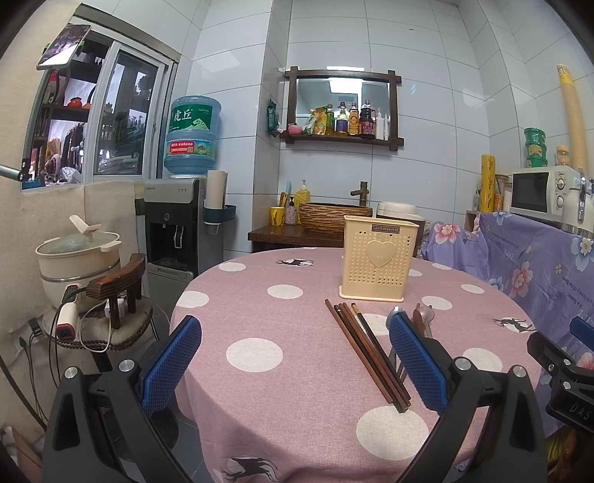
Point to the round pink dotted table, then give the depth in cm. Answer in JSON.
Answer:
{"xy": [278, 381], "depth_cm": 22.0}

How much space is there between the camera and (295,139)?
140.1 centimetres

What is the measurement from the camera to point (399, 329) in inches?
3.72

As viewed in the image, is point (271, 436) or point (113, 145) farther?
point (113, 145)

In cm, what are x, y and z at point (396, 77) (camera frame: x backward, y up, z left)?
(-115.7, 108.2, -65.4)

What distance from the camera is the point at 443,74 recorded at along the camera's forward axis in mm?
1091

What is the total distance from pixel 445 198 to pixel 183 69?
1837mm

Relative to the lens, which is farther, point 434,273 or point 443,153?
point 443,153

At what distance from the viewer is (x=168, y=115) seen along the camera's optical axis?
1.005 m

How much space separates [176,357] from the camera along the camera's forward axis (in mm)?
78

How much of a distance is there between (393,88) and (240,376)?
5.395ft

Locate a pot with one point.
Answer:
(78, 255)

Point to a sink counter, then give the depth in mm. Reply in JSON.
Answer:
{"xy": [294, 232], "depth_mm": 1136}

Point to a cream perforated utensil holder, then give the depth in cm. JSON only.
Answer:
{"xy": [378, 260], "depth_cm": 41.5}

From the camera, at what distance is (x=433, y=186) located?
1.295m

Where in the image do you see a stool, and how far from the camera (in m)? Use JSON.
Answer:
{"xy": [115, 298], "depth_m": 0.395}

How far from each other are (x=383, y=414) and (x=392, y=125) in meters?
1.492

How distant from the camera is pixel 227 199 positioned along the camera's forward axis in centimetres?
116.7

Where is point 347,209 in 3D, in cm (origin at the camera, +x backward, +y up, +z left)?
(-103.9, 14.6, -22.7)

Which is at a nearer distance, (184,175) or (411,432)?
(411,432)

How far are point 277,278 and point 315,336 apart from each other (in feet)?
0.768

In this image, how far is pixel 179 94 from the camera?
41.68 inches

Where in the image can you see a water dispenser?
[179, 221]
